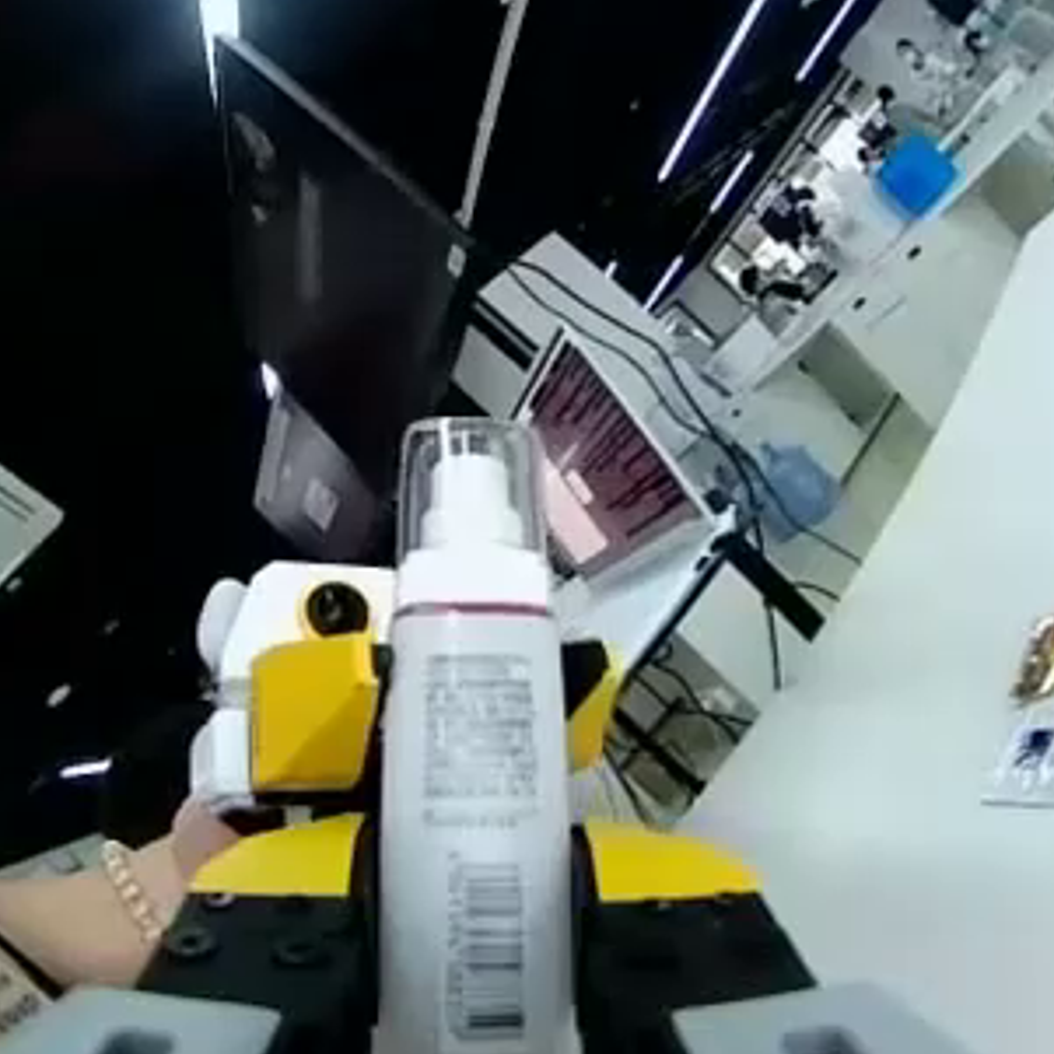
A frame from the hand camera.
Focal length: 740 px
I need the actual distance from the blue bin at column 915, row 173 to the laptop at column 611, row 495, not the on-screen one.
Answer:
2491mm.
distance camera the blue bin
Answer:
2290mm.
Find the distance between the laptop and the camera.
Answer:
779mm.
